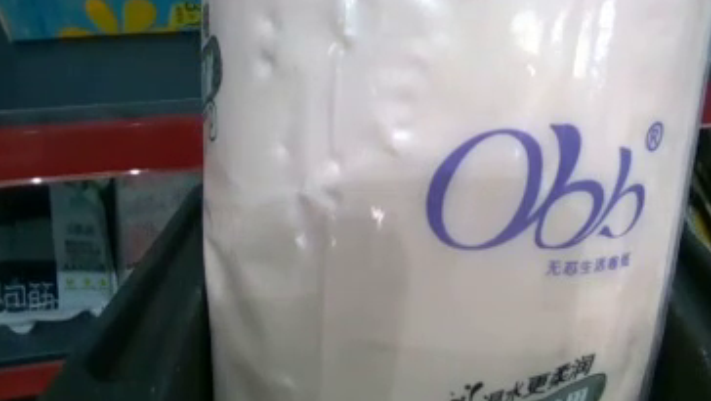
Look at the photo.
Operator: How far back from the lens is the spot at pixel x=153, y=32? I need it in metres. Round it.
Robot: 0.43 m.
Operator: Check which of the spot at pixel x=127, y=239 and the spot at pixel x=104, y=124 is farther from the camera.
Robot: the spot at pixel x=127, y=239
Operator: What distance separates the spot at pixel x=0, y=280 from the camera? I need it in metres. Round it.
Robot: 0.70 m, roughly.
